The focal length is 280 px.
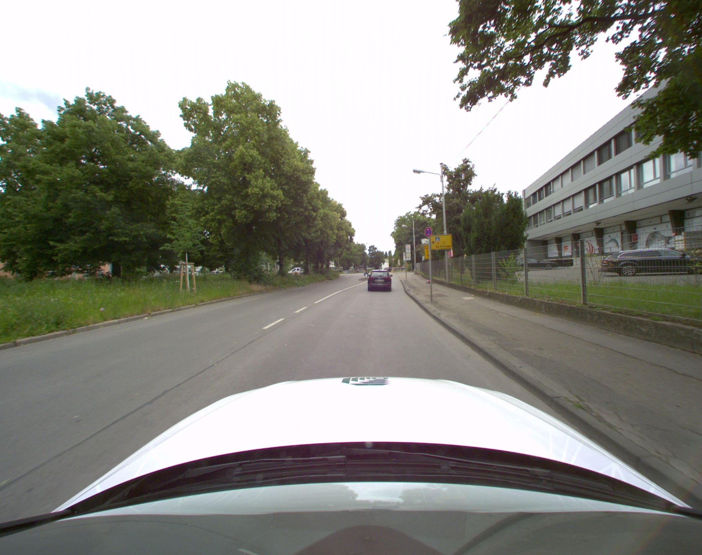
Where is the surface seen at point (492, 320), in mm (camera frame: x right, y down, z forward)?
(3713, 1104, 7312)

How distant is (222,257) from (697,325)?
43.6m

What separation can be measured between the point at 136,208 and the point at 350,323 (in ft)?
67.1

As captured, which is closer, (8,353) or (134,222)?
(8,353)

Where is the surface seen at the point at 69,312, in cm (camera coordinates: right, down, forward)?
(-728, 88, 766)

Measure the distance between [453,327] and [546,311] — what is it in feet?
9.35

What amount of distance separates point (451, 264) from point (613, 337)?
14.1 m

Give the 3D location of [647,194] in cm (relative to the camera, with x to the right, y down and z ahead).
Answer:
(2149, -593, 1955)

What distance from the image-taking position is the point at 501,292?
10.6 meters

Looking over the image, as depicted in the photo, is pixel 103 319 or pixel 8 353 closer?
pixel 8 353

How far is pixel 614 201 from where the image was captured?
23182mm

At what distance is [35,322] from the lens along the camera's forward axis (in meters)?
7.17

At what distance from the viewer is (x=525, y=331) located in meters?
5.94

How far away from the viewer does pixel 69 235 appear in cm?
1924

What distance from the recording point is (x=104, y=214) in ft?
61.9

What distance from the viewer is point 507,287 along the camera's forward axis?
9.93 meters

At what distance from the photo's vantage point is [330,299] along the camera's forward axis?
14.9m

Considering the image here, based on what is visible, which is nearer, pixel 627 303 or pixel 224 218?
pixel 627 303

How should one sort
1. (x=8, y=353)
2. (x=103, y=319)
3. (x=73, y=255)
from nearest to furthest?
(x=8, y=353), (x=103, y=319), (x=73, y=255)

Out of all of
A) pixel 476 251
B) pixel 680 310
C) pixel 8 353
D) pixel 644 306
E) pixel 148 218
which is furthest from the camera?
pixel 148 218

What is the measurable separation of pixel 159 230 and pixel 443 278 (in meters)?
21.2

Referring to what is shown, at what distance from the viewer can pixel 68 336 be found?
711cm

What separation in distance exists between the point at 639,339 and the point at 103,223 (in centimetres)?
2447
